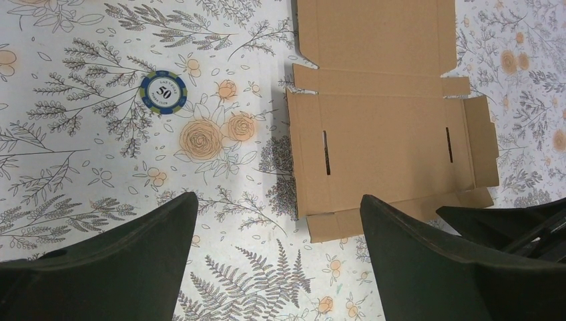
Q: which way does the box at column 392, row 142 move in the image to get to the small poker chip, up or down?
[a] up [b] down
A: [a] up
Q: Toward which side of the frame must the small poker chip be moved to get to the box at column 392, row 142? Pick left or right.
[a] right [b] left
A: [a] right
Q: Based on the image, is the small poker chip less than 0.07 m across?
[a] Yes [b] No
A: [a] Yes
